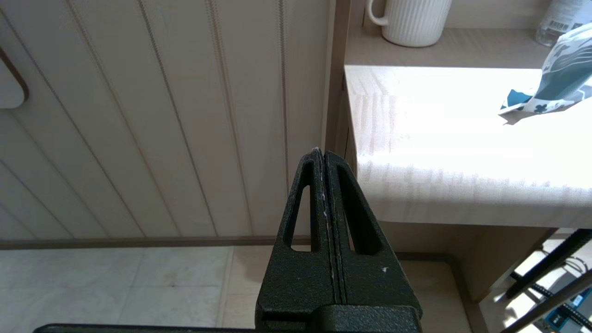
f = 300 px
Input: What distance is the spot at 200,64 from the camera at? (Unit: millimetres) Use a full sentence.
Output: The depth of the spot at 200,64 is 682 mm.
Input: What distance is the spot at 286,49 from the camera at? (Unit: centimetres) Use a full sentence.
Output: Along the camera's viewing axis, the spot at 286,49 is 65.8 cm out.
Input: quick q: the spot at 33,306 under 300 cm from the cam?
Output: yes
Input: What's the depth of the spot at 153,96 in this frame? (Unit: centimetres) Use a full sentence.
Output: The range from the camera to the spot at 153,96 is 74.1 cm.
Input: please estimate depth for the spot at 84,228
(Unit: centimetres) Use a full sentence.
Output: The distance from the camera to the spot at 84,228 is 118.9 cm.
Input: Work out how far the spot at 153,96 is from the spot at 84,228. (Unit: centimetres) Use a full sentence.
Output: The distance separating the spot at 153,96 and the spot at 84,228 is roughly 78.6 cm.
